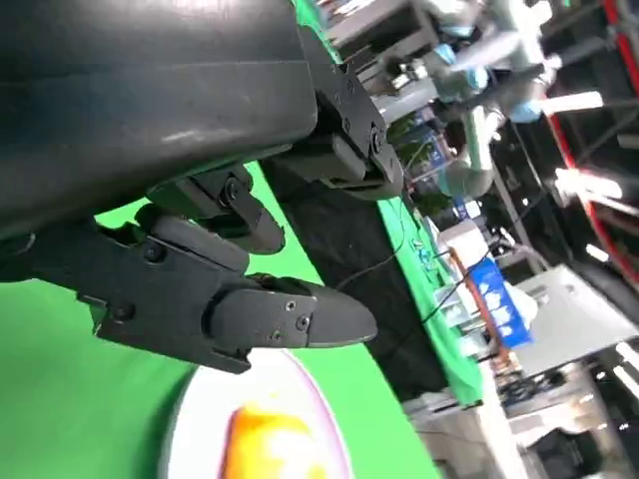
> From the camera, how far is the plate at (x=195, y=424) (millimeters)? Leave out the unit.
233
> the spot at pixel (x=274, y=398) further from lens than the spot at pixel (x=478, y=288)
no
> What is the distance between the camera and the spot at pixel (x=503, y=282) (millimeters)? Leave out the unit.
995
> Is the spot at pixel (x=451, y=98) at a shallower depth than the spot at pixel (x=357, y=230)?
no
